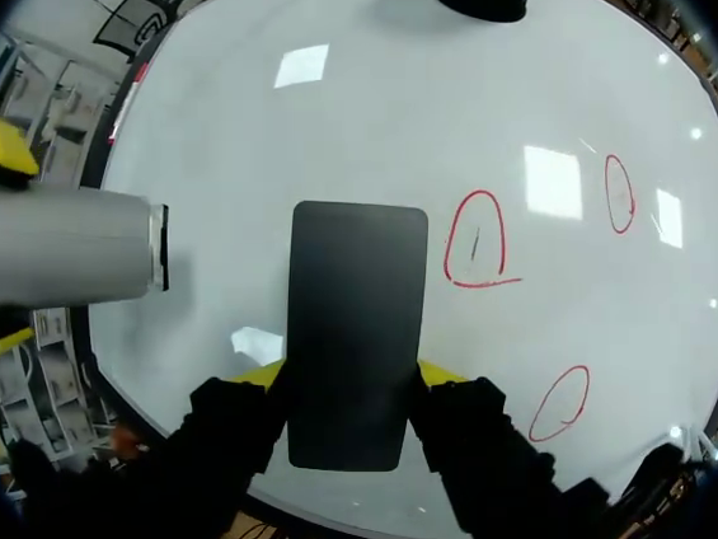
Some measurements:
the eraser physical width (centimetres) = 4
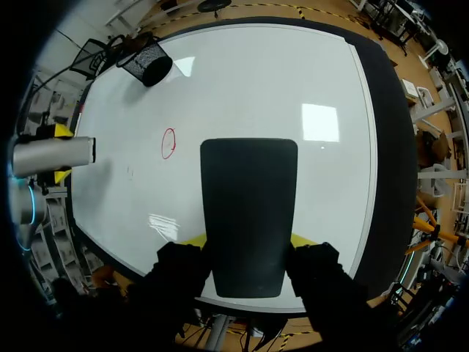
the flat black rectangular eraser physical width (centimetres) = 5
